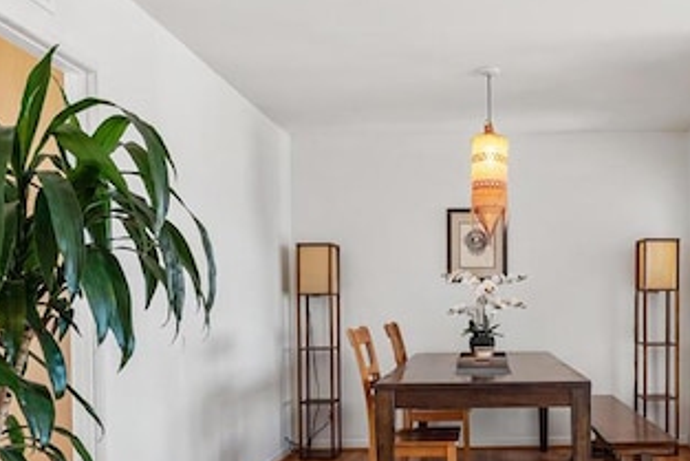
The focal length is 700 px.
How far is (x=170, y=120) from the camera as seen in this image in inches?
153

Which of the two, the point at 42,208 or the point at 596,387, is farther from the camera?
the point at 596,387

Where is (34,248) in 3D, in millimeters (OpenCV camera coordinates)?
(-585, 45, 1508)

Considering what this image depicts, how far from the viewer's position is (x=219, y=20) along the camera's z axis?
12.3 ft

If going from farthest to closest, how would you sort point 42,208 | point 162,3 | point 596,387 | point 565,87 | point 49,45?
point 596,387 > point 565,87 > point 162,3 > point 49,45 > point 42,208

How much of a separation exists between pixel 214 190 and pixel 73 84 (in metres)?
1.25

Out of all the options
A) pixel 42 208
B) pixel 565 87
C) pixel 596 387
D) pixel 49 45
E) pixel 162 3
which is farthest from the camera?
pixel 596 387

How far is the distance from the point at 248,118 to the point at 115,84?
168 cm

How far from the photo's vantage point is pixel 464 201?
562 centimetres

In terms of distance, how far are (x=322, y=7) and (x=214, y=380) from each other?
2133 mm

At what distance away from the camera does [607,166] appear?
17.7 ft

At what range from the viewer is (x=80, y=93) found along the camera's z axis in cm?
320

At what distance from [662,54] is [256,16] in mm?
2156

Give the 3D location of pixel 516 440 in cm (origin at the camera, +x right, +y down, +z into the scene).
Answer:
(137, 168, 529)

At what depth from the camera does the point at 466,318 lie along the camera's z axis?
18.1ft

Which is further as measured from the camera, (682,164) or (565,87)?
(682,164)

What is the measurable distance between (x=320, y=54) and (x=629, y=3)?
1.70 m

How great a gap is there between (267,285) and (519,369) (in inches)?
84.8

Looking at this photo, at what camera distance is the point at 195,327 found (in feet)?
13.0

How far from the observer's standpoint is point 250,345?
4.85 metres

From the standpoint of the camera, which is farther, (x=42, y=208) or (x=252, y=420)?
(x=252, y=420)

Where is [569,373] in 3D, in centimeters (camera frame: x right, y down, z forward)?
(119, 75, 348)

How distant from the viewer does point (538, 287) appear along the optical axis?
5417mm
